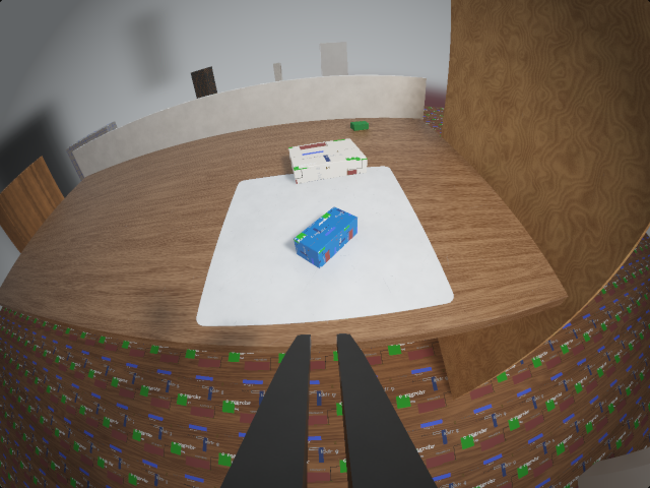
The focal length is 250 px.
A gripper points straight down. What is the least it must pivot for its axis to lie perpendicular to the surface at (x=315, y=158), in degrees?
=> 0
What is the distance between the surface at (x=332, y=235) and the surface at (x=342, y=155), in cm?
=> 26
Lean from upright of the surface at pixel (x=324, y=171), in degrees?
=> 0
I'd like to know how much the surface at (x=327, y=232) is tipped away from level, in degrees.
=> 0
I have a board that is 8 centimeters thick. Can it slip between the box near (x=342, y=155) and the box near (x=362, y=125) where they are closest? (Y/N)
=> Y
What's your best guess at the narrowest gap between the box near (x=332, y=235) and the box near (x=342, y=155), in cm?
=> 15
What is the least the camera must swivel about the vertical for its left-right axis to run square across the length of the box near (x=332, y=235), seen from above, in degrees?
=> 44
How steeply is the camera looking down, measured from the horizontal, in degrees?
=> 45
